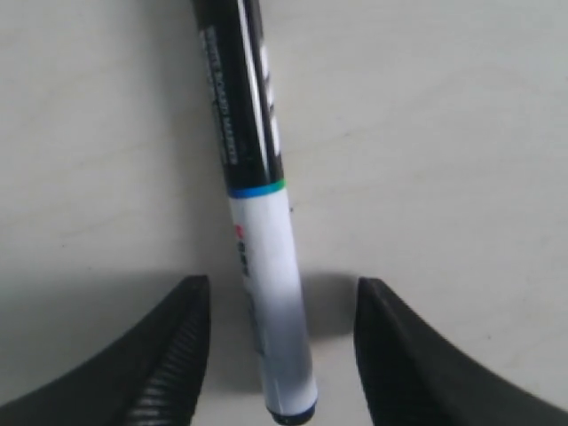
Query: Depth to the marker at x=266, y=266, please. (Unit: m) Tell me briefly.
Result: It's 0.107 m away.
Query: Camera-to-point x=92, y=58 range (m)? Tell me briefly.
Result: About 0.110 m.
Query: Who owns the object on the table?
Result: The photo can't tell me who owns it.
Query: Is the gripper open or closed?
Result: It's open
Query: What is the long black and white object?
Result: A whiteboard marker
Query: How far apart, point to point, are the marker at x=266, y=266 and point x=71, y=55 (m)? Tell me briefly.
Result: It's about 0.071 m.
